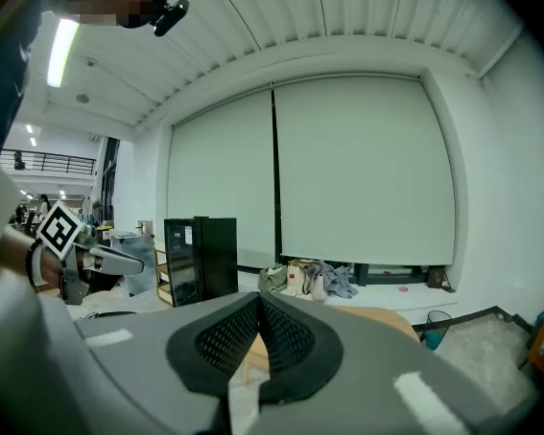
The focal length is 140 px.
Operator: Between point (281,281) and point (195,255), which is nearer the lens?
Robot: Point (195,255)
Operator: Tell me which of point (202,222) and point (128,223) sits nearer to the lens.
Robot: Point (202,222)
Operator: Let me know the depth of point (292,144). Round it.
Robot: Around 135 cm
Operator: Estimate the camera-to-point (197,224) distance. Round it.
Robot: Around 76 cm
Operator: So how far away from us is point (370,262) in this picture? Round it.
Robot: Around 114 cm
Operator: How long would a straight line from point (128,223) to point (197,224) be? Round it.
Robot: Around 281 cm
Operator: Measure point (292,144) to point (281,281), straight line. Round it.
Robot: Around 130 cm
